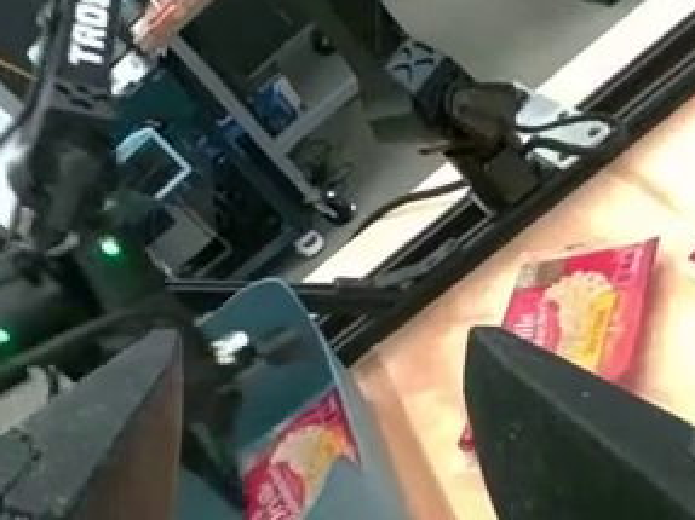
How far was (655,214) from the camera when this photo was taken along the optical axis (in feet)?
1.887

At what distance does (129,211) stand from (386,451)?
0.241 meters

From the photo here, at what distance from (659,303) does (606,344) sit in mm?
47

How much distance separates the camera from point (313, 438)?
545 millimetres

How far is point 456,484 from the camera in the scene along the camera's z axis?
1.683 feet

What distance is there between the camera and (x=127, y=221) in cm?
48.1

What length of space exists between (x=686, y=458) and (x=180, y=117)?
2686 millimetres

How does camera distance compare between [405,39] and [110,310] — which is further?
[405,39]

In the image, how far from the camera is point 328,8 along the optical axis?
0.562 meters

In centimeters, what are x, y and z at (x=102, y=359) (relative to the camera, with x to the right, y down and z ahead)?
(-14.7, 6.0, 45.7)

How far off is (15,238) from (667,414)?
44.8 cm

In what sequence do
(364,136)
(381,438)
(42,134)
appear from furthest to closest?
(364,136)
(381,438)
(42,134)

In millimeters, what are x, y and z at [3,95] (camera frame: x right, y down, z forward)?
(-1980, -947, 4258)

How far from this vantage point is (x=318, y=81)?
3031 millimetres

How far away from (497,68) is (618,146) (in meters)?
2.346

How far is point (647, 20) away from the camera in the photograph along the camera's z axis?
30.16 inches

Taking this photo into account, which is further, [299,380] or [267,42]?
[267,42]

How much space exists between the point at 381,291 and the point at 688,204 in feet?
0.773

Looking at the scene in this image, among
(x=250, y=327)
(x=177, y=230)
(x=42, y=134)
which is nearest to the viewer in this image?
(x=42, y=134)

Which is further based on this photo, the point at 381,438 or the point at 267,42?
the point at 267,42

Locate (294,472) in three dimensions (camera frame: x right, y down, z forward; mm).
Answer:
(-38, 145, 542)

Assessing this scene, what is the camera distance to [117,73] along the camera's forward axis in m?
2.420

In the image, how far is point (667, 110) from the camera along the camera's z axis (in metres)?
0.643
